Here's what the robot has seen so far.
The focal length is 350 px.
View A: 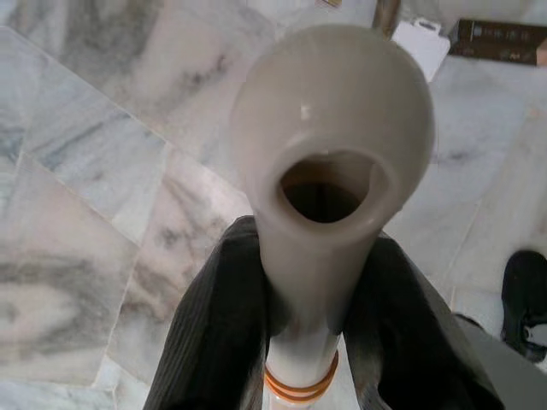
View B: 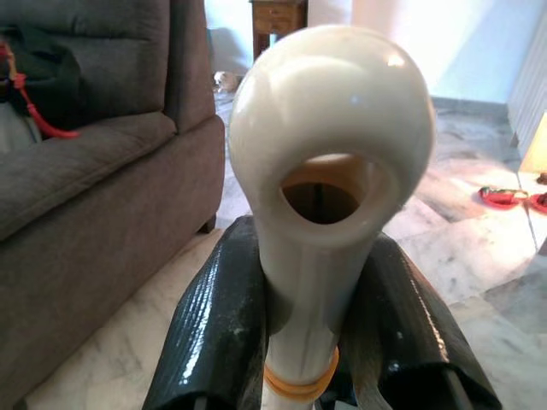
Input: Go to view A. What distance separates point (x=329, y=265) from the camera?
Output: 6.1 centimeters
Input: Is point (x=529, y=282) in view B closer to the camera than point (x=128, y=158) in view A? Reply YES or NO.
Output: NO
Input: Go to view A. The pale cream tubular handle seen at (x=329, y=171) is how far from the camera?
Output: 6.1 centimeters
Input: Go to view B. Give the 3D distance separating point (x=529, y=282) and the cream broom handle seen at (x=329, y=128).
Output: 140.8 centimeters
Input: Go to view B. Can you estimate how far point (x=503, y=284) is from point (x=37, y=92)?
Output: 144.8 centimeters
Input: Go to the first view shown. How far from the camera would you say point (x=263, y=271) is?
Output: 6.8 centimeters
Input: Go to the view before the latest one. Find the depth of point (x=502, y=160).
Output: 62.3 centimeters
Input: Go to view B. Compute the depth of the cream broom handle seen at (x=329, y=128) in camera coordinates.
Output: 6.7 centimeters
